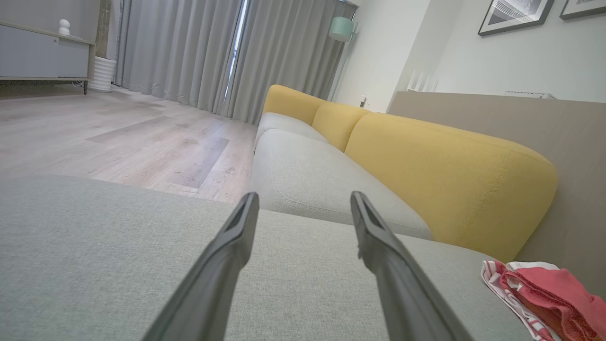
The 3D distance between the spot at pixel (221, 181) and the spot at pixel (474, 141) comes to 4.0 feet.
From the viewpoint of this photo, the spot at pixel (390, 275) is 0.2 feet away.
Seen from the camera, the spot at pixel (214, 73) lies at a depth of 10.7 feet.
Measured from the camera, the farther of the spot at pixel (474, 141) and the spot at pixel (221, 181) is the spot at pixel (221, 181).
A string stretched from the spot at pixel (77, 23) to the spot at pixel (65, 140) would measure 6.3 feet.
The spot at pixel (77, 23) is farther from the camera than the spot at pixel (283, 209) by 5.1 feet.
